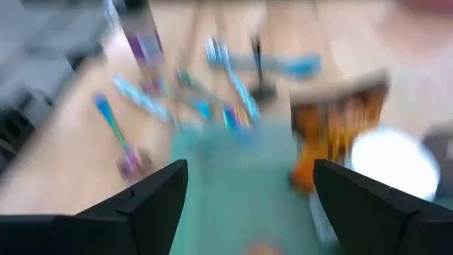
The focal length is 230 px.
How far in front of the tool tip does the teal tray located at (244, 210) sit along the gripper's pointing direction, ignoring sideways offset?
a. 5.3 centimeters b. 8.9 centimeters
b
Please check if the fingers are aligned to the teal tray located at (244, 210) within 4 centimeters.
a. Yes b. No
b
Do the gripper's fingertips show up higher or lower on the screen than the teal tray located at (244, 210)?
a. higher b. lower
a
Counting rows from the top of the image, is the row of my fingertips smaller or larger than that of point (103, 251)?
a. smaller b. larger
a
